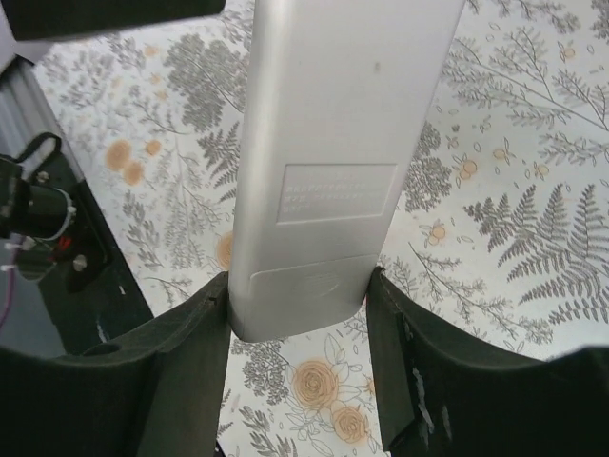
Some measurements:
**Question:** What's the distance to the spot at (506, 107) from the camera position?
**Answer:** That's 305 mm.

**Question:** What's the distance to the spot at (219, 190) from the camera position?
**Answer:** That's 392 mm.

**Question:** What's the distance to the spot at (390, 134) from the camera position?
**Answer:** That's 108 mm.

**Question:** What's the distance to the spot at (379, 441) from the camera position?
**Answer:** That's 289 mm.

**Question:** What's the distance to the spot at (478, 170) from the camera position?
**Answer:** That's 303 mm.

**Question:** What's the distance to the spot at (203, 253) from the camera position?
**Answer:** That's 384 mm.

